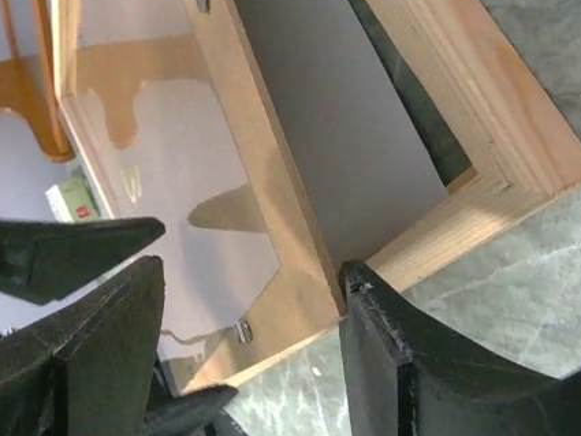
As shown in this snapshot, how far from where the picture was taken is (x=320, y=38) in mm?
207

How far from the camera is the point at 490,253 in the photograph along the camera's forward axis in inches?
7.37

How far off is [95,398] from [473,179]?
0.119 meters

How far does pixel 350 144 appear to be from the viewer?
0.206 metres

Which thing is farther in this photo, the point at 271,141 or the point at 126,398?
the point at 271,141

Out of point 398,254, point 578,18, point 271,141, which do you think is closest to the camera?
point 578,18

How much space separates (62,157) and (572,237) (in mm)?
612

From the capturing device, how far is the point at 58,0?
1.518 feet

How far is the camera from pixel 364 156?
20.3 centimetres

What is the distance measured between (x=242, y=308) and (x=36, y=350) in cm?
14.0

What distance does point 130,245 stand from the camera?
283 mm

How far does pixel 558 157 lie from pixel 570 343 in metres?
0.060

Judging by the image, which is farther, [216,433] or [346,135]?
[216,433]

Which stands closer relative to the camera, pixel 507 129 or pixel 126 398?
pixel 126 398

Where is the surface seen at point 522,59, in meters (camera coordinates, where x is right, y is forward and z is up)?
(0.060, 0.153, 0.041)

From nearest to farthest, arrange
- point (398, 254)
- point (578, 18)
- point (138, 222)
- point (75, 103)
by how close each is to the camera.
point (578, 18) < point (398, 254) < point (138, 222) < point (75, 103)

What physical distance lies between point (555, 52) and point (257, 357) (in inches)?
5.56

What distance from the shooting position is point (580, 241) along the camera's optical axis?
0.518ft

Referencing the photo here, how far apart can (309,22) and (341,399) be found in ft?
0.651

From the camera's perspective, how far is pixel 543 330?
0.180 metres

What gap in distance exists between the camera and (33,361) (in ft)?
0.262

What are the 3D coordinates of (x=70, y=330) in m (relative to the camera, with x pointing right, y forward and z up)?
(-0.035, 0.094, -0.018)

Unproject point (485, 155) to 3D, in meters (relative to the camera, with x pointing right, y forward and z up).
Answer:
(0.049, 0.150, 0.016)
